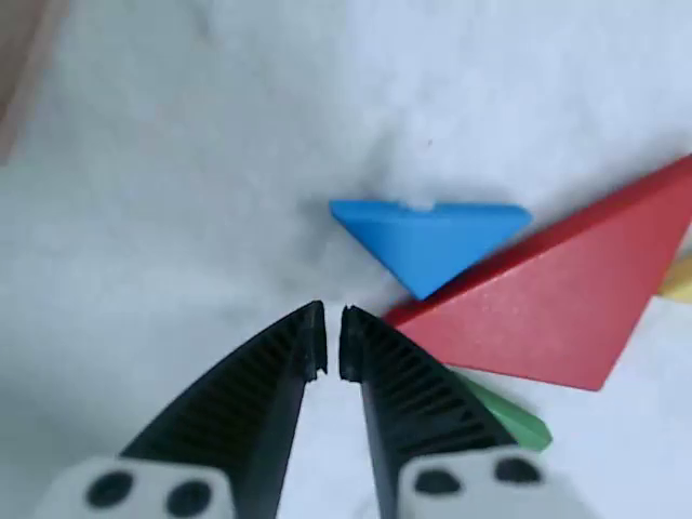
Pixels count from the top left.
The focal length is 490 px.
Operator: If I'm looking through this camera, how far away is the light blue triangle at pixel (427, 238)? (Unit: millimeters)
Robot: Roughly 115 millimeters from the viewpoint.
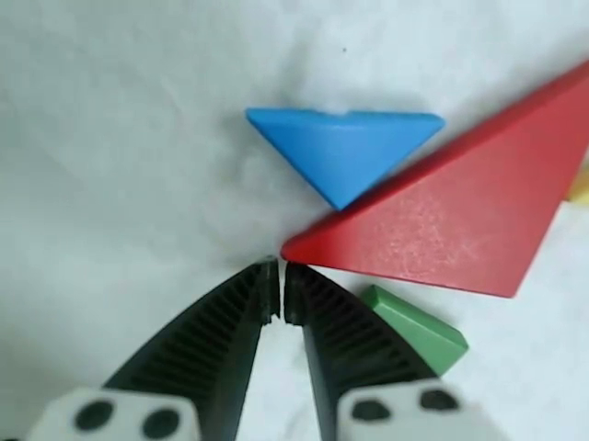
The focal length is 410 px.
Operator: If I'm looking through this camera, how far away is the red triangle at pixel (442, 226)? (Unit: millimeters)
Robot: Roughly 111 millimeters from the viewpoint.
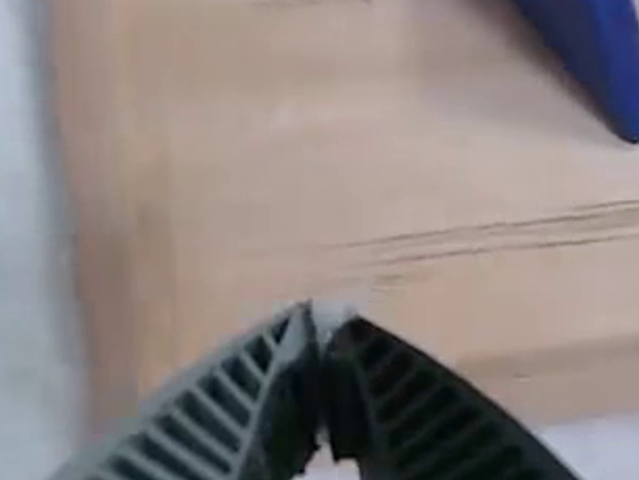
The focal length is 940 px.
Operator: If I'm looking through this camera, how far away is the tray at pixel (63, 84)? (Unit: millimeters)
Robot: Roughly 166 millimeters from the viewpoint.
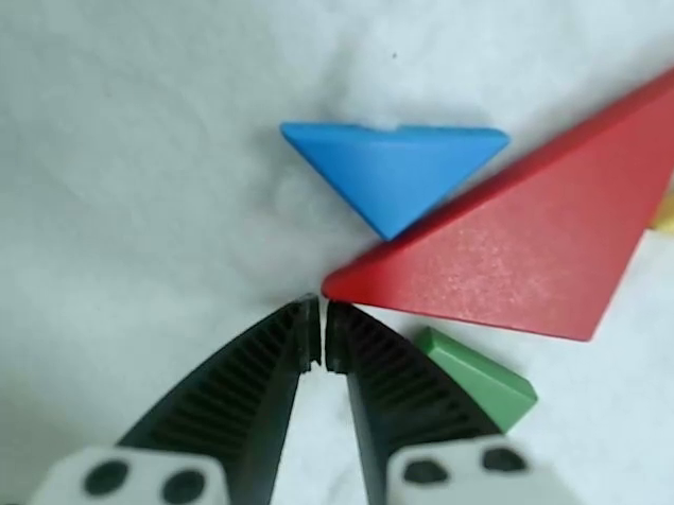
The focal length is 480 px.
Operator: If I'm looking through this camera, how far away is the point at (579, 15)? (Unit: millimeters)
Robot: Roughly 98 millimeters from the viewpoint.
